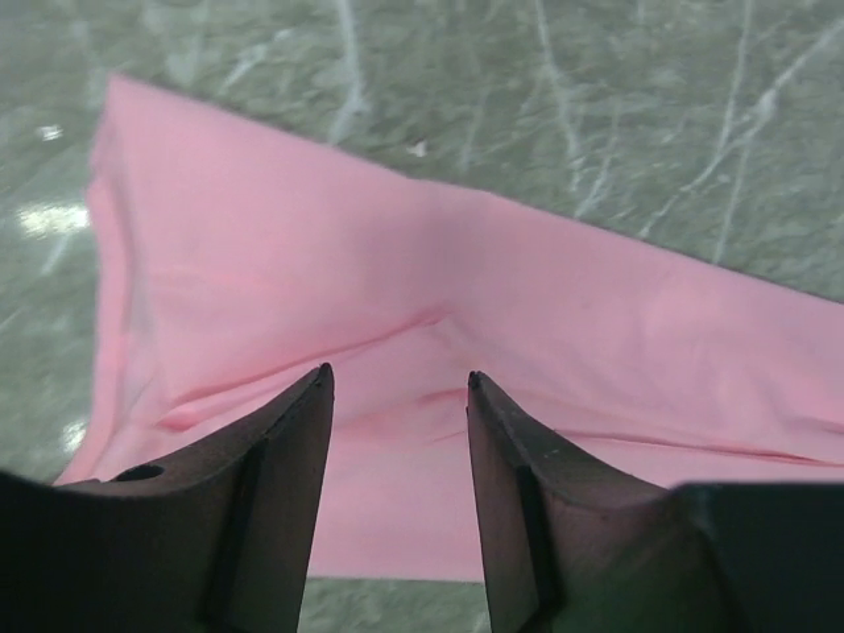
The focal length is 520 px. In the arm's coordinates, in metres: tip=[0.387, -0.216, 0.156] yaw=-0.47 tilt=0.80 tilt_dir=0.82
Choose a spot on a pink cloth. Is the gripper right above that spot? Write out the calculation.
Pink cloth: at (265, 256)
Where the gripper would land: (341, 321)
Offset right in the picture ≈ -0.039 m
Offset up in the picture ≈ 0.035 m
Picture right, in the arm's axes = (cos(yaw), sin(yaw)) = (cos(-0.47), sin(-0.47)) = (0.892, -0.453)
Picture up, in the arm's axes = (-sin(yaw), cos(yaw)) = (0.453, 0.892)
Move = offset right × picture right + offset up × picture up = -0.039 × (0.892, -0.453) + 0.035 × (0.453, 0.892) = (-0.019, 0.049) m
New position = tip + move = (0.387, -0.216) + (-0.019, 0.049) = (0.368, -0.167) m
Length of the move = √((-0.019)² + 0.049²) = 0.053 m
Lined up (within 0.02 m)? 0.053 ≥ 0.02, so no
